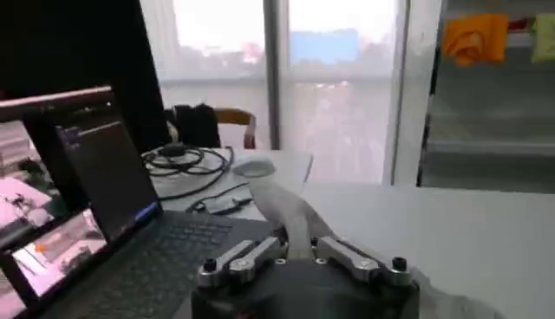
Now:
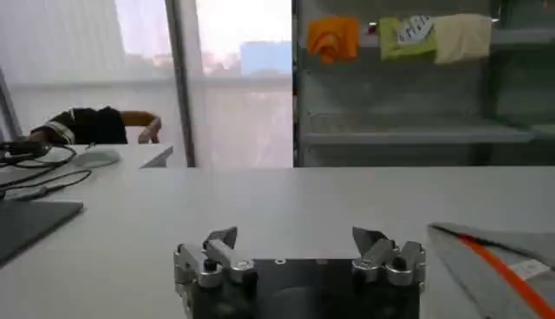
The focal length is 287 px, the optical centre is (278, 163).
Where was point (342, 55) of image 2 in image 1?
[486, 57]
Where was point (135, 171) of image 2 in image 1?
[301, 183]
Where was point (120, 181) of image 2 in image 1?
[300, 197]
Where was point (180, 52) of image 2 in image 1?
[274, 48]
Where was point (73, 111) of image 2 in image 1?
[174, 108]
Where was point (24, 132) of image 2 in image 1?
hidden
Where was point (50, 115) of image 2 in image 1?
hidden
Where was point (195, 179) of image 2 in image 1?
[381, 200]
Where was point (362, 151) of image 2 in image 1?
[471, 158]
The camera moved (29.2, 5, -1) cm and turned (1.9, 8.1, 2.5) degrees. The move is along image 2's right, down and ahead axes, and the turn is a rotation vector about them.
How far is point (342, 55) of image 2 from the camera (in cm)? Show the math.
Match in image 1: (486, 57)
Lens distortion: small
With the camera's turn undone = (486, 57) rotated by (-1.9, -8.1, -2.5) degrees = (424, 69)
Shift in x = 424 - 342 = 82 px
Pixels from centre = 424 - 278 = 146 px
Depth = (focal length * move right - pixels from centre * move ahead) / shift = (287 * 29.2 - 146 * (-1)) / 82 = (8380.4 - (-146)) / 82 = 8526.4 / 82 = 104.0 cm
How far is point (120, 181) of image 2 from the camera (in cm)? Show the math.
Match in image 1: (300, 197)
Lens distortion: small
With the camera's turn undone = (300, 197) rotated by (-1.9, -8.1, -2.5) degrees = (261, 207)
Shift in x = 261 - 120 = 141 px
Pixels from centre = 261 - 278 = -17 px
Depth = (focal length * move right - pixels from centre * move ahead) / shift = (287 * 29.2 - (-17) * (-1)) / 141 = (8380.4 - 17) / 141 = 8363.4 / 141 = 59.3 cm
